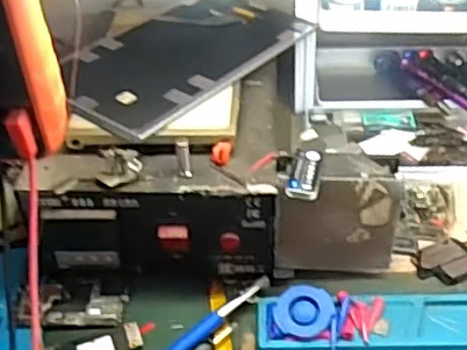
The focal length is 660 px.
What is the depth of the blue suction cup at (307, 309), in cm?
42.7
